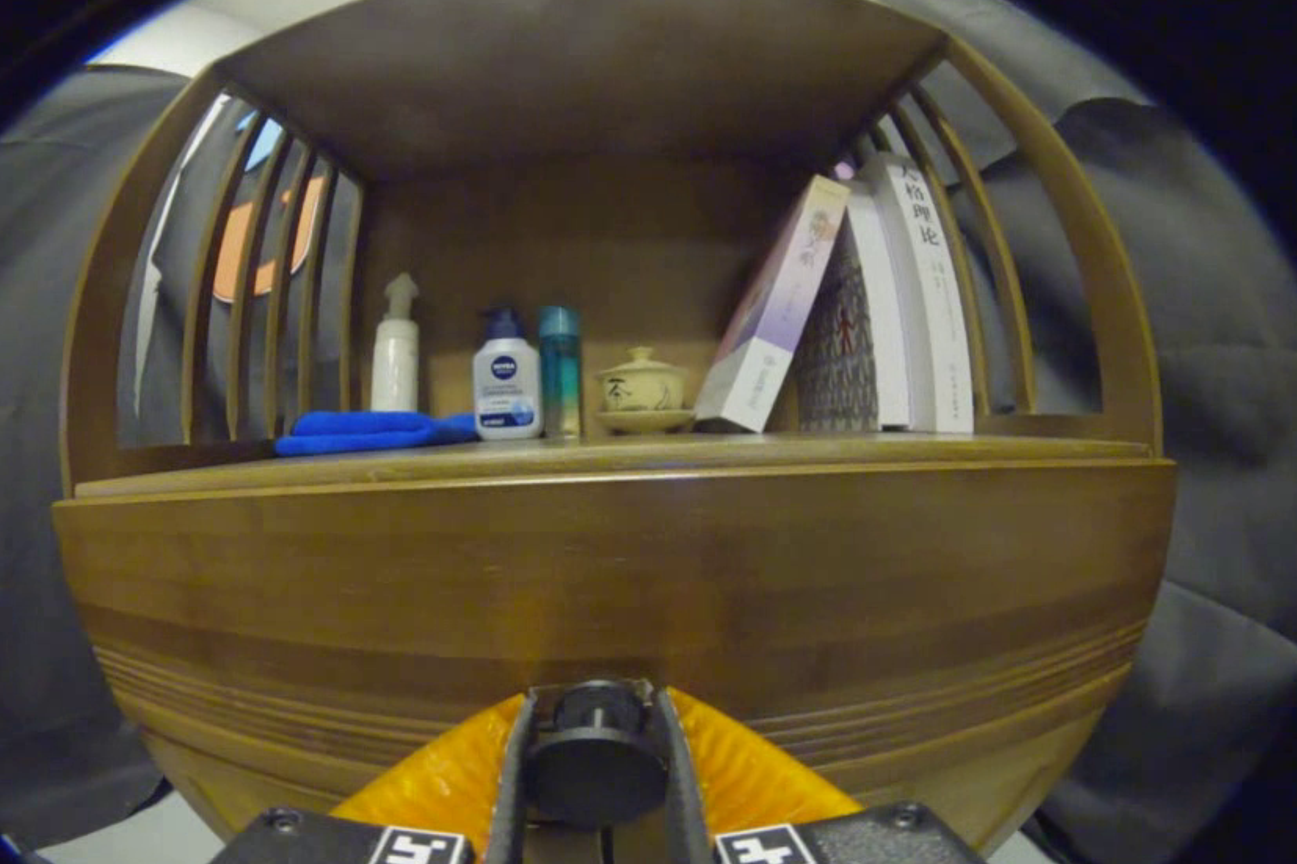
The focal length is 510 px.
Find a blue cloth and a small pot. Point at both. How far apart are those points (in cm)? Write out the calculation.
Blue cloth: at (328, 433), depth ~ 34.3 cm
Small pot: at (642, 386), depth ~ 40.0 cm
Difference across the image ~ 24.7 cm
Depth difference = 40.0 - 34.3 = 5.7 cm
Straight-line distance = sqrt(difference across the image**2 + depth difference**2) = sqrt(24.7**2 + 5.7**2) = 25.3 cm
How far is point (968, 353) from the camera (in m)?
0.282
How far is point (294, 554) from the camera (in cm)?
13.8
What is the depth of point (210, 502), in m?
0.136
